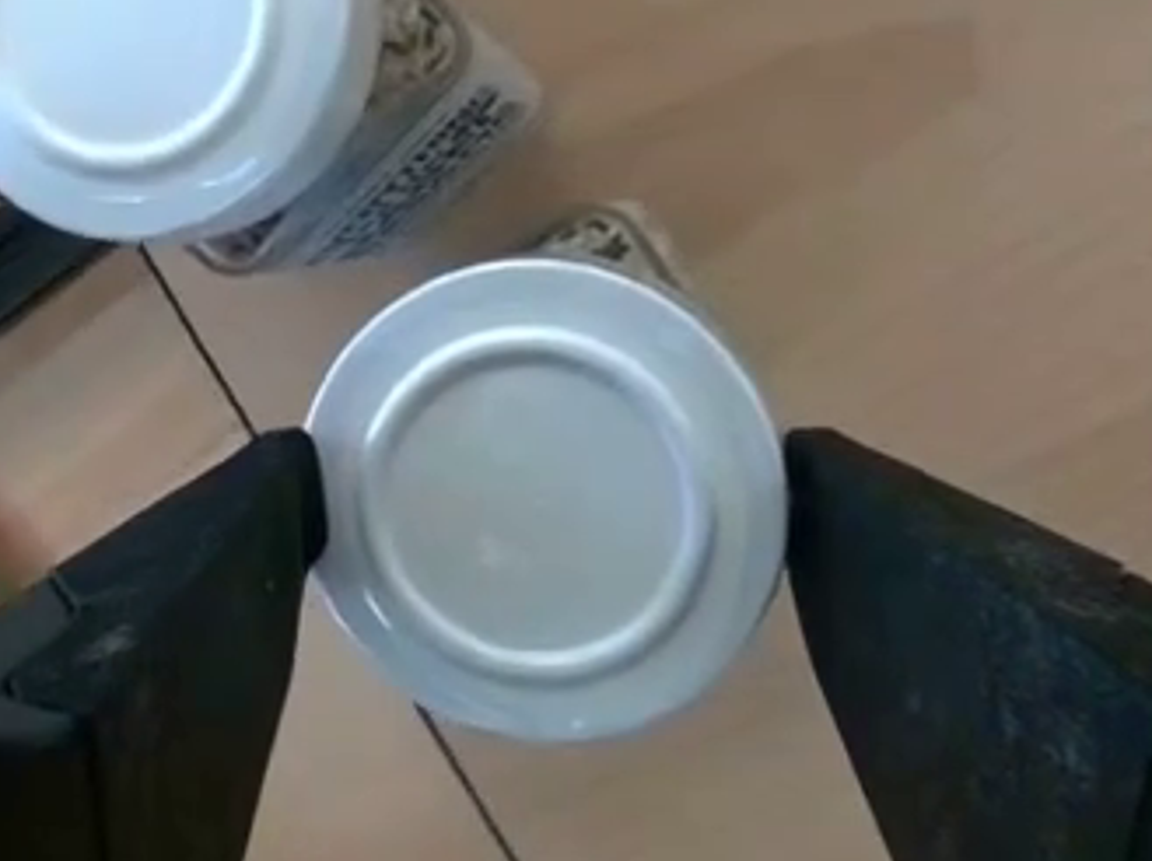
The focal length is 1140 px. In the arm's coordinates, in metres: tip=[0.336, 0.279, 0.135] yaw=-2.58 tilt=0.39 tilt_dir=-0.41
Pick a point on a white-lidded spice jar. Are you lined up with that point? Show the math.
White-lidded spice jar: pixel (547, 484)
Spot straight below the gripper: (532, 485)
Offset right in the picture ≈ 0.003 m
Offset up in the picture ≈ 0.001 m
Picture right, in the arm's axes = (cos(yaw), sin(yaw)) = (cos(-2.58), sin(-2.58)) = (-0.846, -0.533)
Picture up, in the arm's axes = (-sin(yaw), cos(yaw)) = (0.533, -0.846)
Move = offset right × picture right + offset up × picture up = 0.003 × (-0.846, -0.533) + 0.001 × (0.533, -0.846) = (-0.002, -0.002) m
New position = tip + move = (0.336, 0.279) + (-0.002, -0.002) = (0.334, 0.277) m
Length of the move = √((-0.002)² + (-0.002)²) = 0.003 m
Lined up (within 0.02 m)? 0.003 < 0.02, so yes
